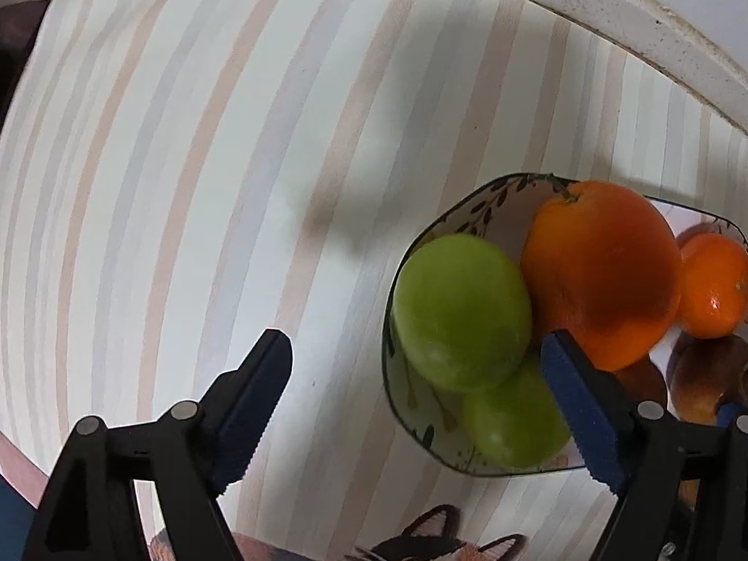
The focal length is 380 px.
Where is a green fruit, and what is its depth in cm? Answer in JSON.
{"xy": [461, 305], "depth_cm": 12.6}
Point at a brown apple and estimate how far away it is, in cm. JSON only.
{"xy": [709, 374], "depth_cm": 15.7}
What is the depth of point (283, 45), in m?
0.187
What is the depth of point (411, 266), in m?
0.139
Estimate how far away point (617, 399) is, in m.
0.075
